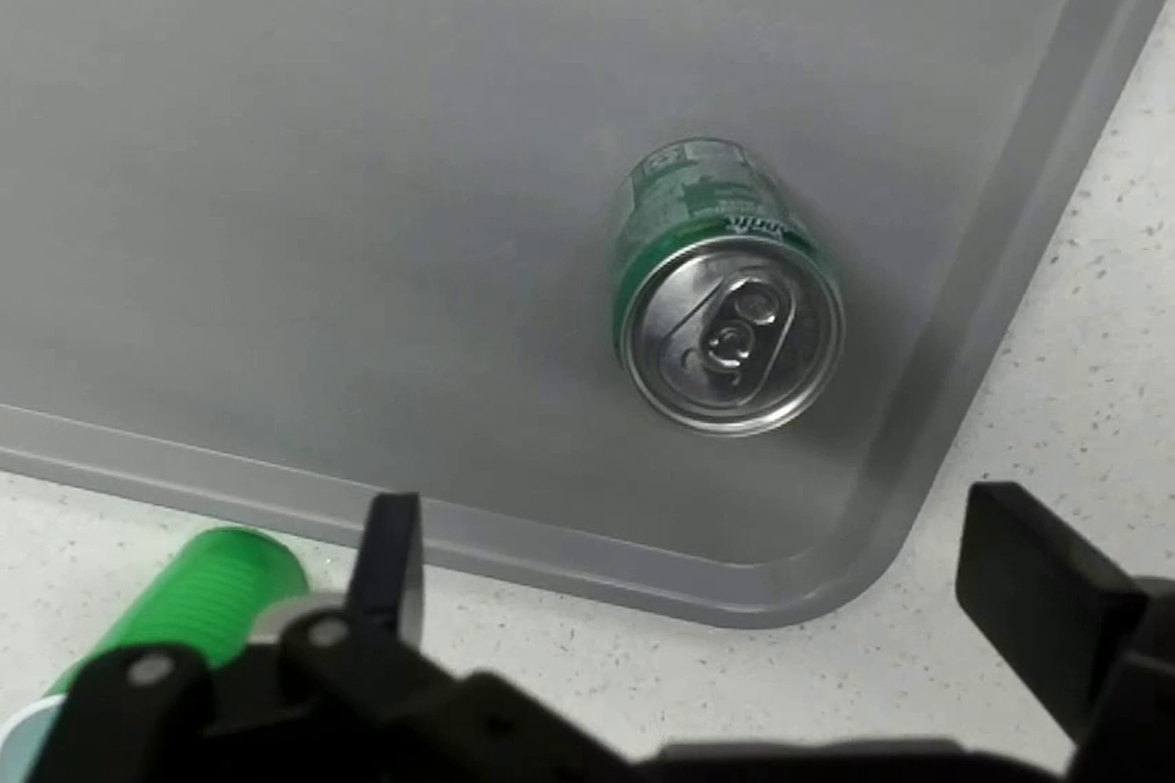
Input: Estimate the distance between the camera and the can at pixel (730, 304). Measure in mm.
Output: Roughly 238 mm.
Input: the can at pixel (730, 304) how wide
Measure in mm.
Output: Roughly 51 mm.
